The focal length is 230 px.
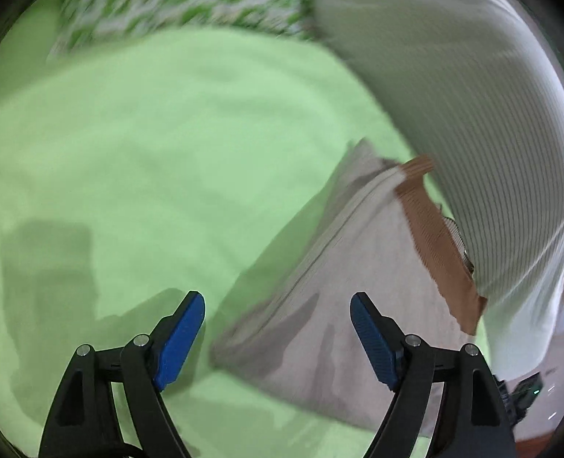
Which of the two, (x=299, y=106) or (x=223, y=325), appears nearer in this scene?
(x=223, y=325)

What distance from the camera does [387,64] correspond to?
9.48 inches

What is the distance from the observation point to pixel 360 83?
284 millimetres

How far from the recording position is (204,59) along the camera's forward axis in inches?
6.80

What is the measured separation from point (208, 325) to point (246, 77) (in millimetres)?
222

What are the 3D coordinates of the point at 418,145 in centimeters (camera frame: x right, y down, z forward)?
(22.3, -13.7, 30.0)

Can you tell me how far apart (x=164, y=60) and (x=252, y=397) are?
0.31 meters

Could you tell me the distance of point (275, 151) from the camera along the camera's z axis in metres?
0.18

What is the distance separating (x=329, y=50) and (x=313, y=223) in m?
0.31

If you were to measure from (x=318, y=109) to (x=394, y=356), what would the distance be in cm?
22.8

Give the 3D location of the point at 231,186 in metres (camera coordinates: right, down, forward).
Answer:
(-0.036, -0.030, 0.154)

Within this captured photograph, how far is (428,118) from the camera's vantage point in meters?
0.26

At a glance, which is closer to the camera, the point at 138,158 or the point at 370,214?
the point at 138,158

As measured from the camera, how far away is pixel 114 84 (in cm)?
12.5

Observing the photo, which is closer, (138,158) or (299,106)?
(138,158)

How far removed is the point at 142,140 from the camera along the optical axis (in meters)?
0.13

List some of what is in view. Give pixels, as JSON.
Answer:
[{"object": "green patterned pillow", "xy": [180, 14]}]

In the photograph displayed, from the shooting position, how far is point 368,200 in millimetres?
195
